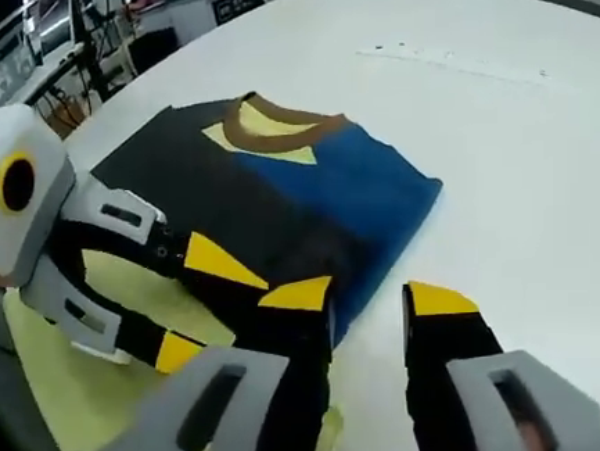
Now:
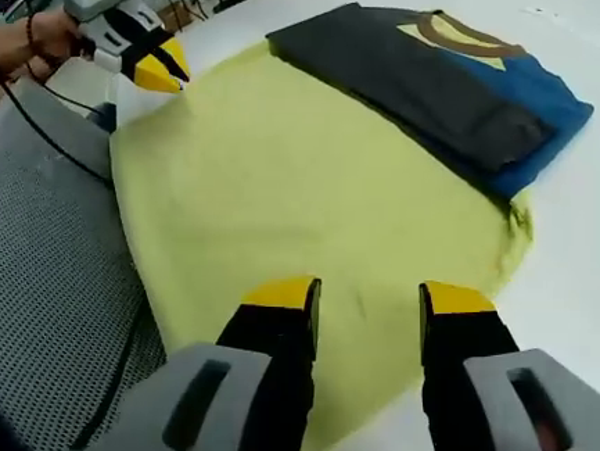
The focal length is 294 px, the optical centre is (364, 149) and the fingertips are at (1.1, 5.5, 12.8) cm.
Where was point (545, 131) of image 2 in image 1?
[360, 255]
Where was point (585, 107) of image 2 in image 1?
[430, 185]
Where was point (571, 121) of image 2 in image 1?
[406, 219]
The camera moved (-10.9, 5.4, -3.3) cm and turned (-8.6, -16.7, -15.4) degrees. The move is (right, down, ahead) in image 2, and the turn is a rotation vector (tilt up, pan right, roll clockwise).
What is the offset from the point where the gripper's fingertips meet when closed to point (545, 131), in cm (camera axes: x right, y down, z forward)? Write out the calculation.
In image 1: (360, 255)
Lens distortion: too large to triangulate
Depth by eye ≈ 19.5 cm
Right of the camera ≈ 14.0 cm
Down from the camera ≈ -1.4 cm
From the fingertips = (right, down, depth) - fingertips = (14.0, -1.4, 19.5) - (1.1, 5.5, 12.8) = (12.9, -6.9, 6.7) cm
Is that point where the fingertips would close? no
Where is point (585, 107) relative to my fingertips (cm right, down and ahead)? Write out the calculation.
In image 1: (430, 185)
Lens distortion: too large to triangulate
Depth by eye ≈ 21.0 cm
Right of the camera ≈ 20.2 cm
Down from the camera ≈ -3.8 cm
From the fingertips = (right, down, depth) - fingertips = (20.2, -3.8, 21.0) - (1.1, 5.5, 12.8) = (19.1, -9.3, 8.2) cm
Is that point where the fingertips would close? no
